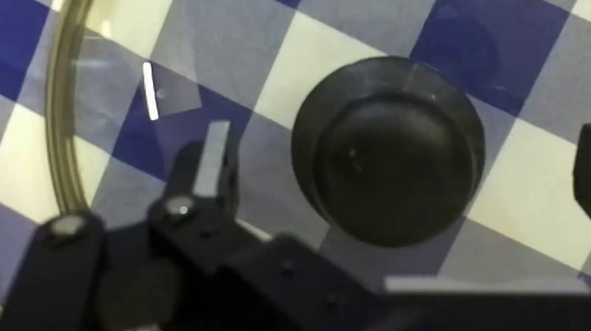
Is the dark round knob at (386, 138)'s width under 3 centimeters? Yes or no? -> no
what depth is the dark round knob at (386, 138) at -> about 17.2 centimeters
